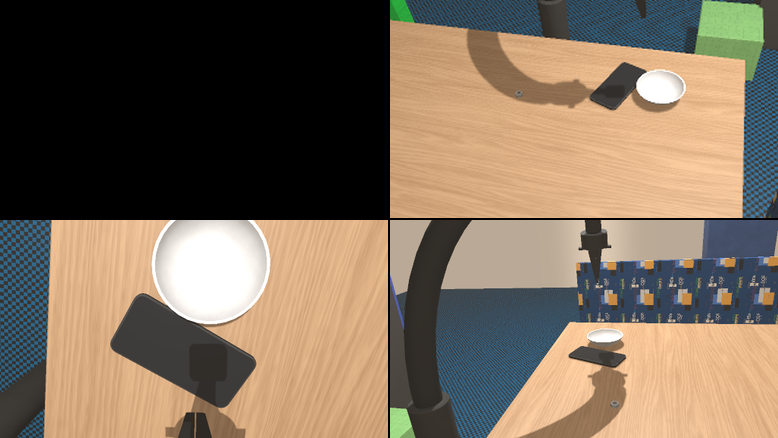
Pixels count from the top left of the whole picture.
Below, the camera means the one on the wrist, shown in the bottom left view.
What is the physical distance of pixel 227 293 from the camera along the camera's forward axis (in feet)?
0.964

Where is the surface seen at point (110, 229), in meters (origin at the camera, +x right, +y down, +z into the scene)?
(-0.085, -0.102, 0.281)

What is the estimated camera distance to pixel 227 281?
11.50 inches

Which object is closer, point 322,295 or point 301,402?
point 322,295

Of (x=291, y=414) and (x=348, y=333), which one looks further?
(x=291, y=414)

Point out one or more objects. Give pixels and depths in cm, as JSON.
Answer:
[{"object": "bowl", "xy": [210, 268], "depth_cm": 28.8}, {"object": "phone", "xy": [181, 351], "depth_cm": 31.0}]

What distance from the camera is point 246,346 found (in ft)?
1.041

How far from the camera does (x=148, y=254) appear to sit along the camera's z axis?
0.946 ft

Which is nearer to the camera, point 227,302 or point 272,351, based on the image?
point 227,302

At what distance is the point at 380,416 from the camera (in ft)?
1.127

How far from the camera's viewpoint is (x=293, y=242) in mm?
285

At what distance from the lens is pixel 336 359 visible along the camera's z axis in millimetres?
322

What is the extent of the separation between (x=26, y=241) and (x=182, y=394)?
1136 mm

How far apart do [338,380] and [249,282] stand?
166 millimetres

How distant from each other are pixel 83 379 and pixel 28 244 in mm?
1062

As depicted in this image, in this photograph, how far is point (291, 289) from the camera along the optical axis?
0.299 metres

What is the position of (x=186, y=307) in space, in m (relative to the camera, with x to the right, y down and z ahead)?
(-0.009, -0.022, 0.286)

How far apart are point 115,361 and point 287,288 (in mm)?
211
